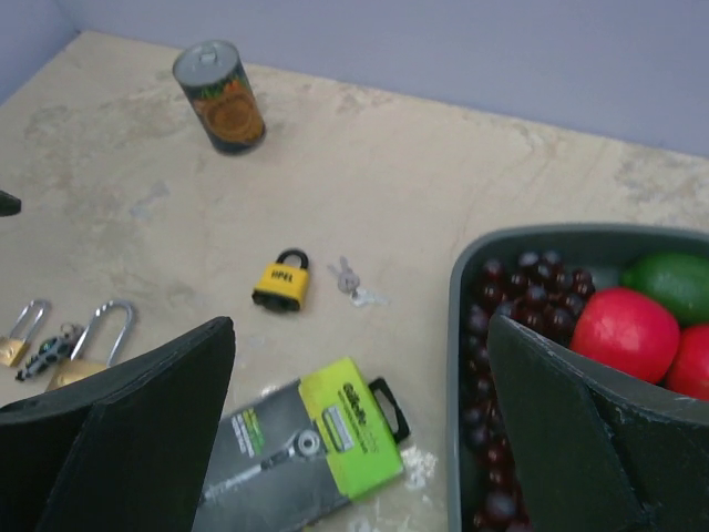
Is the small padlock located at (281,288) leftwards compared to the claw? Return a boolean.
true
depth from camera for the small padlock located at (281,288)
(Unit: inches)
about 16.4 inches
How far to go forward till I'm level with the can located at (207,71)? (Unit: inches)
about 15.1 inches
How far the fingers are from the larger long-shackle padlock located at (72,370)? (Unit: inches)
about 15.4 inches
